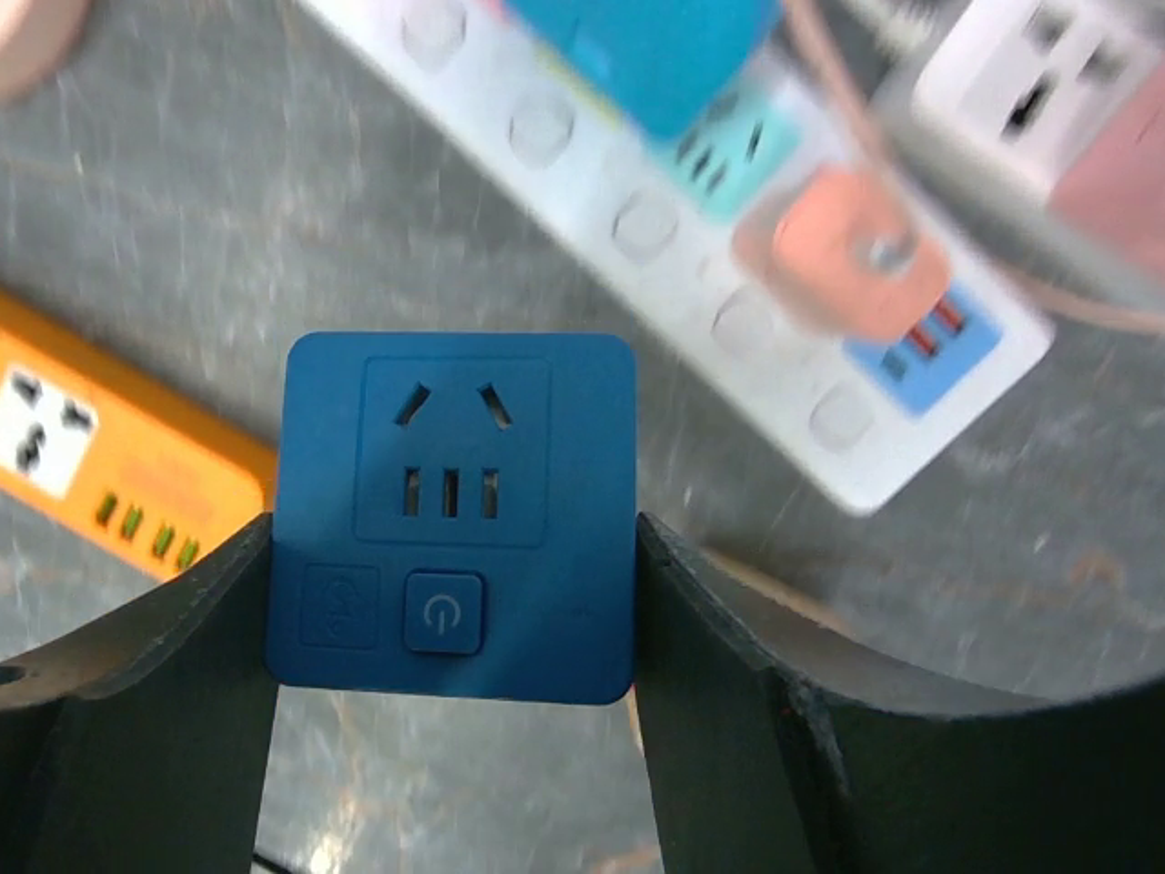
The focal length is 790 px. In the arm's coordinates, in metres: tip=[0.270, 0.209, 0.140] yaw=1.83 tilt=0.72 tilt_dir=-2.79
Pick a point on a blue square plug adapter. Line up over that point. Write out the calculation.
Blue square plug adapter: at (455, 459)
Spot straight below the gripper: (457, 528)
Gap right in the picture ≈ 0.002 m
Gap up in the picture ≈ 0.018 m
Picture right, in the arm's axes = (cos(yaw), sin(yaw)) = (cos(1.83), sin(1.83)) = (-0.256, 0.967)
Picture up, in the arm's axes = (-sin(yaw), cos(yaw)) = (-0.967, -0.256)
Move = gap right × picture right + gap up × picture up = 0.002 × (-0.256, 0.967) + 0.018 × (-0.967, -0.256) = (-0.018, -0.003) m
New position = tip + move = (0.270, 0.209) + (-0.018, -0.003) = (0.252, 0.206) m
Distance to move = √((-0.018)² + (-0.003)²) = 0.018 m
Lined up to begin with (within 0.02 m)? 0.018 < 0.02, so yes
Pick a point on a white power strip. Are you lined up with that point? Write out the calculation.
White power strip: at (541, 135)
Spot straight below the gripper: (457, 528)
Gap right in the picture ≈ 0.016 m
Gap up in the picture ≈ 0.091 m
Picture right, in the arm's axes = (cos(yaw), sin(yaw)) = (cos(1.83), sin(1.83)) = (-0.256, 0.967)
Picture up, in the arm's axes = (-sin(yaw), cos(yaw)) = (-0.967, -0.256)
Move = gap right × picture right + gap up × picture up = 0.016 × (-0.256, 0.967) + 0.091 × (-0.967, -0.256) = (-0.092, -0.008) m
New position = tip + move = (0.270, 0.209) + (-0.092, -0.008) = (0.178, 0.201) m
Distance to move = √((-0.092)² + (-0.008)²) = 0.092 m
Lined up (within 0.02 m)? 0.092 ≥ 0.02, so no
